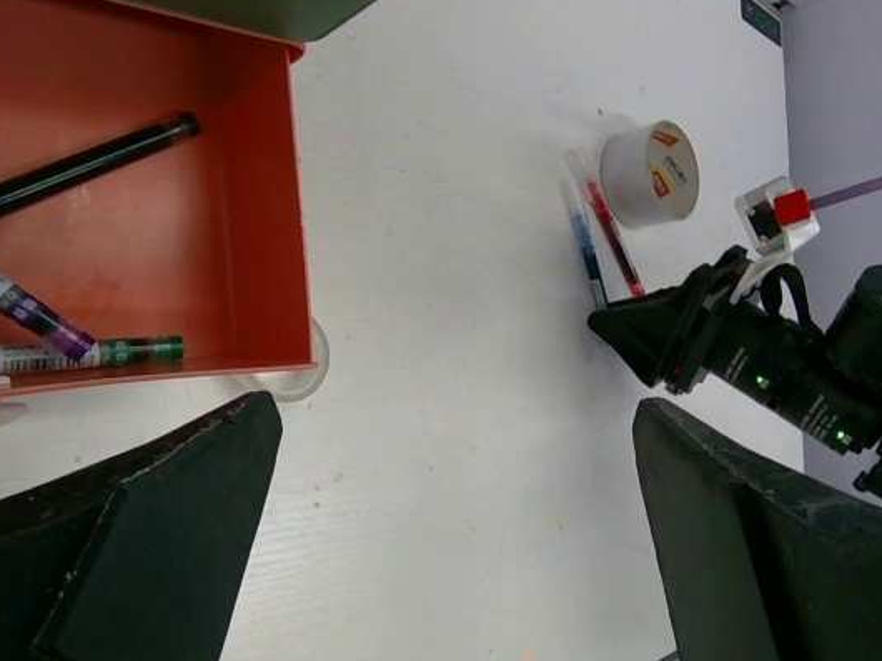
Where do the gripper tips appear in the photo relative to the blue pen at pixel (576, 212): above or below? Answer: below
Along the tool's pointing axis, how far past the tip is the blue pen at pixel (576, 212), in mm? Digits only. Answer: 331
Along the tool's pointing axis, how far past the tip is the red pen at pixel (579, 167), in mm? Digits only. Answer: 364
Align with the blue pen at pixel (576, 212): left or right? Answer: right
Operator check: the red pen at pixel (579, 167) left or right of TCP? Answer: right
